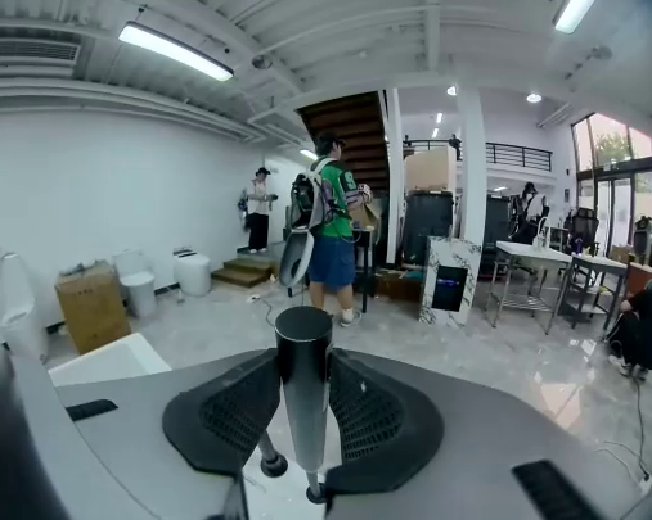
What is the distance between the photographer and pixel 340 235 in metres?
1.44

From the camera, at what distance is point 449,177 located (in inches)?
114.36

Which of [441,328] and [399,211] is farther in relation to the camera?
[399,211]

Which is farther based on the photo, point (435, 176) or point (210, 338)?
point (435, 176)

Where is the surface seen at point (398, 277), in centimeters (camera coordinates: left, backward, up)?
(-88.1, -231.7, -22.0)

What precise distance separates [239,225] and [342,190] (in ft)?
9.64

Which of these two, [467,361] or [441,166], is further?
[441,166]

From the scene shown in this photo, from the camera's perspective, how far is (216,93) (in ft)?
6.63

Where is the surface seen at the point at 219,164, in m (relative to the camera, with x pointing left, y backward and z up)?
(1.904, -2.967, 1.737)

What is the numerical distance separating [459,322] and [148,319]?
3.29 metres

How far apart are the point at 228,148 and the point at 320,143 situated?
273.2 centimetres

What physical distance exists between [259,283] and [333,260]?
5.752 ft

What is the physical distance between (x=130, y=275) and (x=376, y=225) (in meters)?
3.09

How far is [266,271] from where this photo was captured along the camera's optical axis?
299.4cm

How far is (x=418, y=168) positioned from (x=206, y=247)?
163.84 inches

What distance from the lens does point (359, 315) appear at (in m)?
2.00

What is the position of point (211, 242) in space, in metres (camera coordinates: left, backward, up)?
(1.997, -3.031, 0.315)

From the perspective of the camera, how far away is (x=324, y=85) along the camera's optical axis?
2083 mm

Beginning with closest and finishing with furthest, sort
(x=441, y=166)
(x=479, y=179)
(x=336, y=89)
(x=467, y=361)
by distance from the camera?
(x=467, y=361), (x=479, y=179), (x=336, y=89), (x=441, y=166)

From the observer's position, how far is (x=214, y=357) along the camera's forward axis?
126.3cm

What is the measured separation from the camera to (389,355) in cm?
142.3

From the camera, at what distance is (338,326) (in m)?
1.80

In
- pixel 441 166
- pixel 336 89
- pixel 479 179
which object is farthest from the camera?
pixel 441 166
